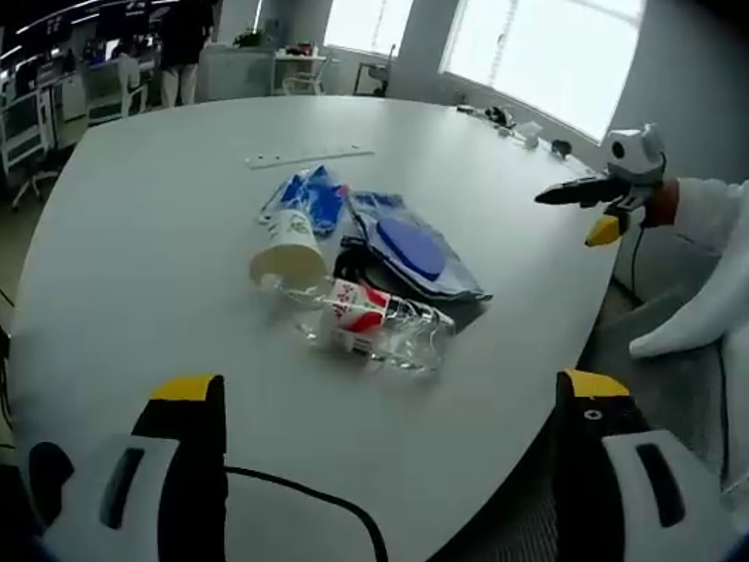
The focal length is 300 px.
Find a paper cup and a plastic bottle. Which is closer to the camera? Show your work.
Paper cup: at (291, 257), depth ≈ 26.2 cm
Plastic bottle: at (342, 314), depth ≈ 23.1 cm
Depths: 23.1 < 26.2
Closer: plastic bottle
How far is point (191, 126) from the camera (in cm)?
60.3
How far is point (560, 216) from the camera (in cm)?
66.8
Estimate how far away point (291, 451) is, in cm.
17.5
